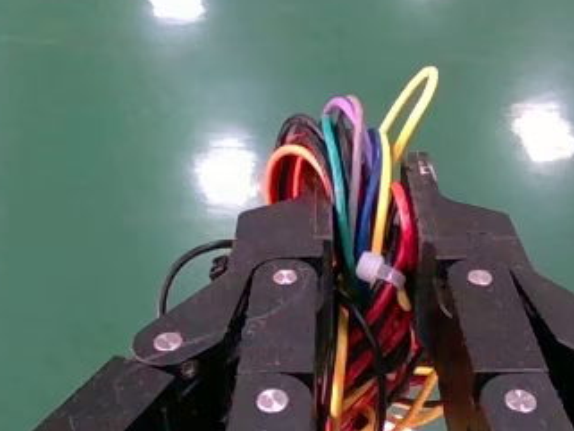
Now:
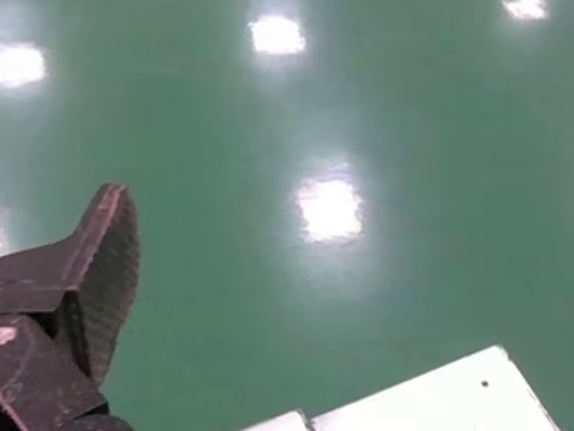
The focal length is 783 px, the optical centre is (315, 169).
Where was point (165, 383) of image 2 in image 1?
[44, 368]
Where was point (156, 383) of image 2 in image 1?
[34, 369]
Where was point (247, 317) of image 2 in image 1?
[132, 297]
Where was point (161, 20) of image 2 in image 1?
out of view
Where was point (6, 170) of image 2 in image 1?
out of view
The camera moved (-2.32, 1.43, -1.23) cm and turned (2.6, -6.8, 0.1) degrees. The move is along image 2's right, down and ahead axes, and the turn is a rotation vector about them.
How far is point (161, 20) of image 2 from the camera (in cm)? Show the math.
Match in image 1: out of view, so can't triangulate
Estimated depth ~ 136.1 cm
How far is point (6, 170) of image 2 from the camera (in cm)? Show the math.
Match in image 1: out of view, so can't triangulate
Estimated depth ~ 106.7 cm
